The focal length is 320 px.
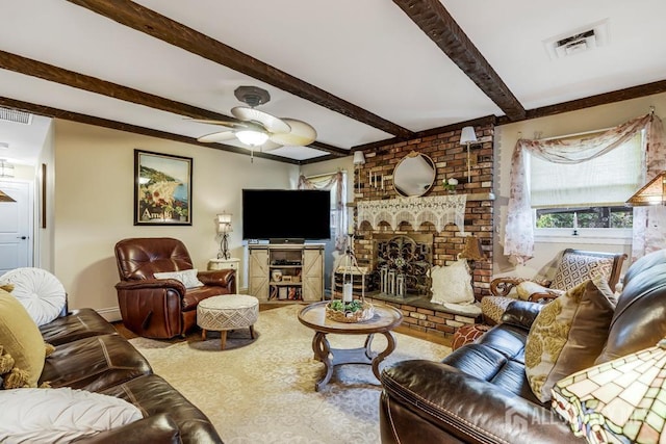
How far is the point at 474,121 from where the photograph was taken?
143 inches

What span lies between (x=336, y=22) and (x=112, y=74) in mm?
1907

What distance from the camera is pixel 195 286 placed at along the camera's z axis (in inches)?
144

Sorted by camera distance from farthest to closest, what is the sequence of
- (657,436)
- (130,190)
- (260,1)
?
(130,190)
(260,1)
(657,436)

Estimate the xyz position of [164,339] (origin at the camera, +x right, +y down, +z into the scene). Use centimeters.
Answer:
(-166, 116, 320)

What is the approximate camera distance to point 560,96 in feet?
9.79

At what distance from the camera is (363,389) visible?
2.26 metres

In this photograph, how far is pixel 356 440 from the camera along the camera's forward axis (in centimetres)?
173

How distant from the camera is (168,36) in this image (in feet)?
6.31

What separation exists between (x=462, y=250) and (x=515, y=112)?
1.55m

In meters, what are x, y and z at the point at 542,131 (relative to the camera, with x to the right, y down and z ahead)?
(2.14, -0.92, 3.30)

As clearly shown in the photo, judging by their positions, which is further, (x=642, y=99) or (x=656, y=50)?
(x=642, y=99)

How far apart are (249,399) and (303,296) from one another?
2.69 metres

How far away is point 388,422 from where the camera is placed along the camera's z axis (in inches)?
46.9

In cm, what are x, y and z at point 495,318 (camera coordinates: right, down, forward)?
(142, 84, 281)

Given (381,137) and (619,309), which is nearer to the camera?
(619,309)

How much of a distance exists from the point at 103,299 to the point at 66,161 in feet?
5.32

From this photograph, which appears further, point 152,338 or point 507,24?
point 152,338

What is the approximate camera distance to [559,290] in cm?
281

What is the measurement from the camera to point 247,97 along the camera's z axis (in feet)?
9.56

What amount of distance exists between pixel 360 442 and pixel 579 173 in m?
3.08

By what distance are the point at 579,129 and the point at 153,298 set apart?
14.3 ft

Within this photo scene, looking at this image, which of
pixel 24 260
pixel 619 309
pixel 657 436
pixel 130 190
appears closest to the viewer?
pixel 657 436
